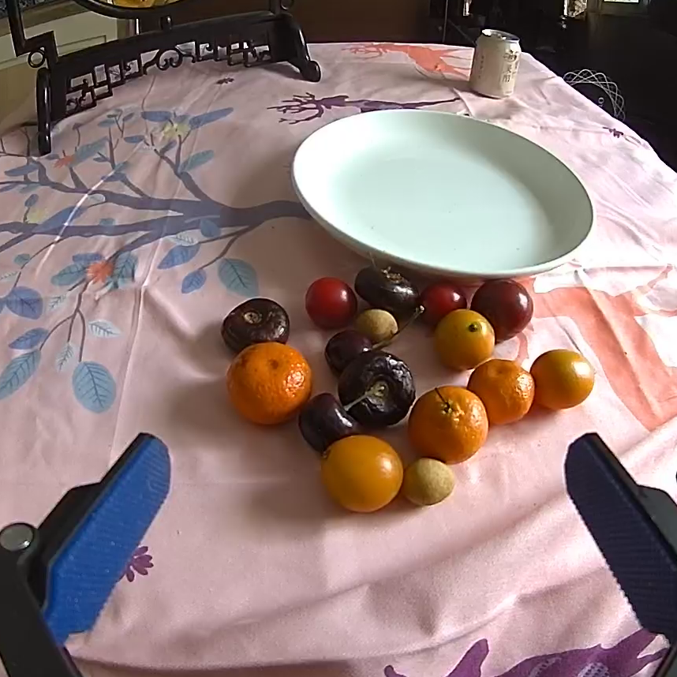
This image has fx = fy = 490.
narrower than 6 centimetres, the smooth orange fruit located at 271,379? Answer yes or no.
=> Yes
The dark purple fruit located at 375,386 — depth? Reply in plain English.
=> Relative to the camera, the dark purple fruit located at 375,386 sits at a depth of 25 centimetres.
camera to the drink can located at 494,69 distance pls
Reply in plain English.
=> From the lens, the drink can located at 494,69 is about 60 centimetres away.
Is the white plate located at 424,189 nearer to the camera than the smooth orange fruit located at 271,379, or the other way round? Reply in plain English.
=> Measured from the camera, the closer of the smooth orange fruit located at 271,379 and the white plate located at 424,189 is the smooth orange fruit.
